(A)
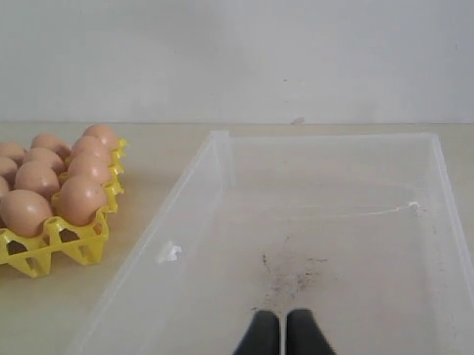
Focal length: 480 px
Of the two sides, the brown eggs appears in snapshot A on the left.
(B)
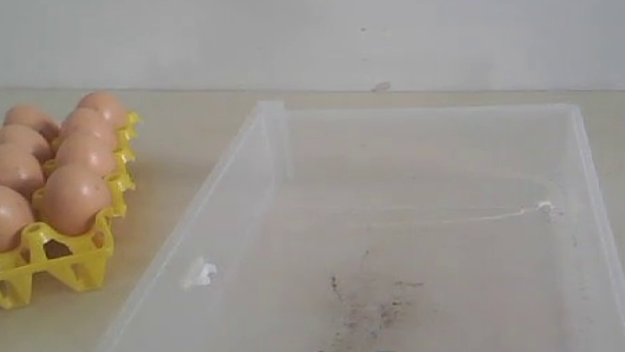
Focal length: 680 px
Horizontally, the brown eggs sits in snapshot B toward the left.
